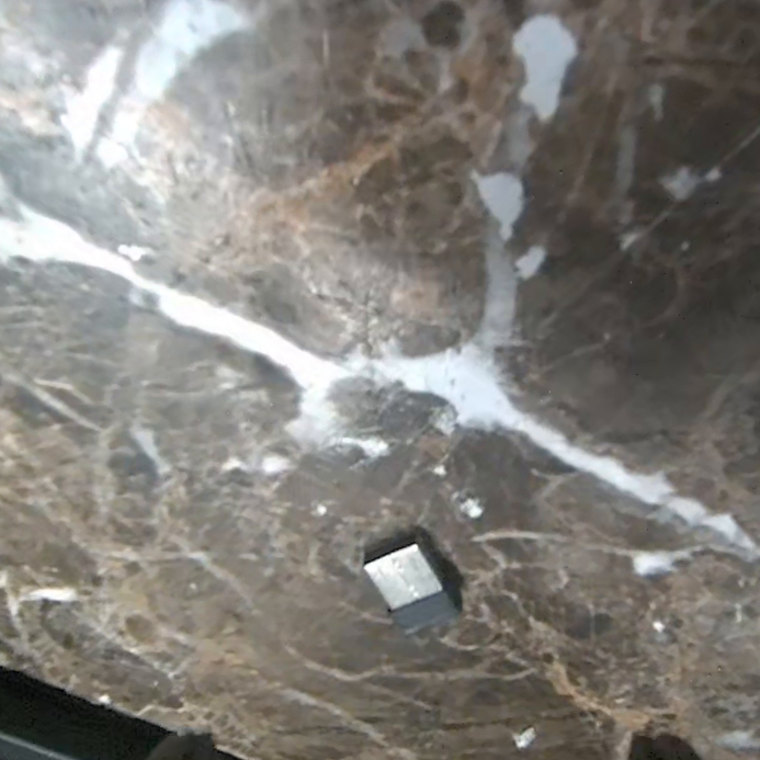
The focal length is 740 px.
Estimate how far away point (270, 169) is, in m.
0.109
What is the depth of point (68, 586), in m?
0.150
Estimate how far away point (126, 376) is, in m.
0.126
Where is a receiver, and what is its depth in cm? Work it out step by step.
Pixel: (408, 579)
Endpoints: (389, 535), (442, 623)
Size in pixels = √((442 − 389)² + (623 − 535)²) = 103 px
True size ≈ 2.1 cm
Depth = focal length × true size / size in pixels = 740 × 2.1 / 103 = 15.1 cm
